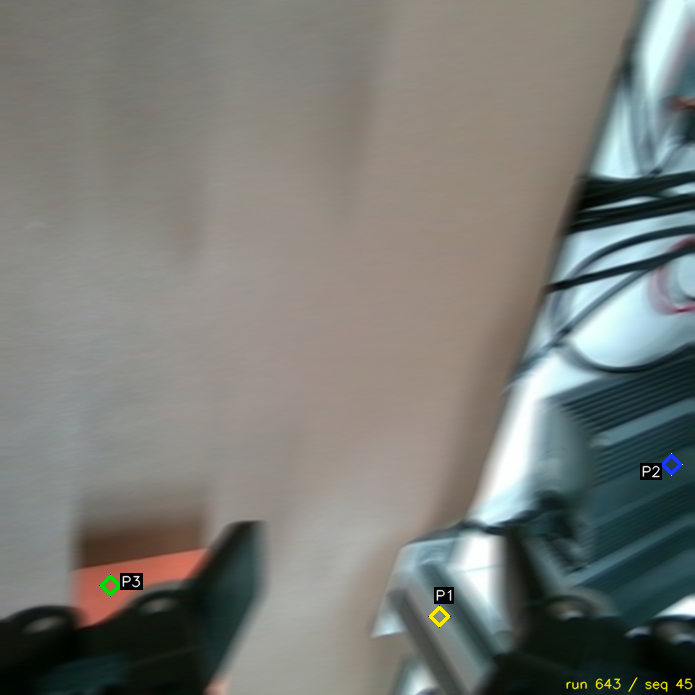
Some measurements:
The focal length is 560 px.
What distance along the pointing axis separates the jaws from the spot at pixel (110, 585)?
9.8 cm
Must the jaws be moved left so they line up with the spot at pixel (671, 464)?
no
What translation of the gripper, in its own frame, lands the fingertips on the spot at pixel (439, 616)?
2.5 cm right; 11.4 cm down; 16.9 cm forward
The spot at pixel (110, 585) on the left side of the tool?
yes
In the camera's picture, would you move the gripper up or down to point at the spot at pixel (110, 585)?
down
